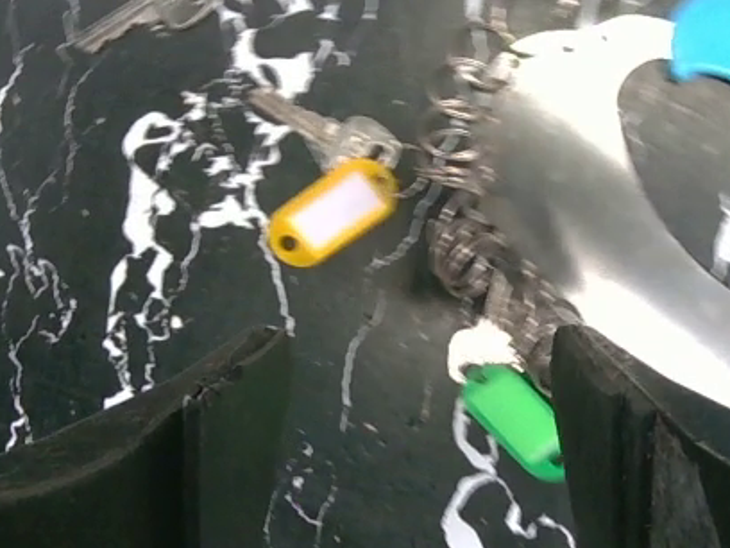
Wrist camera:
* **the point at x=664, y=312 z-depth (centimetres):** 21.9
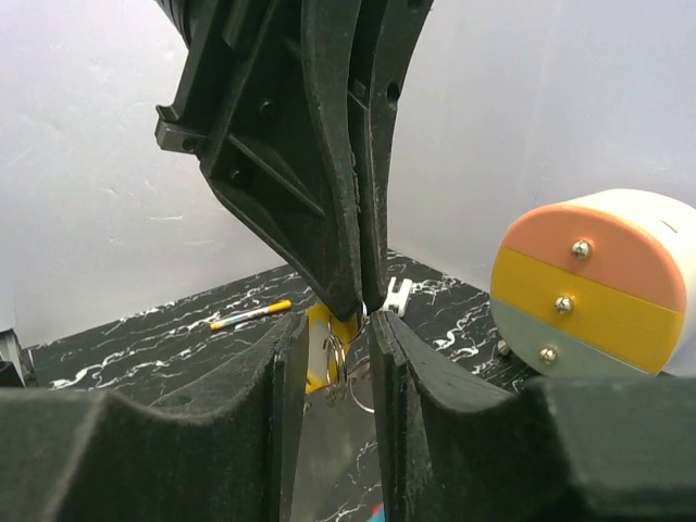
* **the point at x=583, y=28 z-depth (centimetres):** 61.2
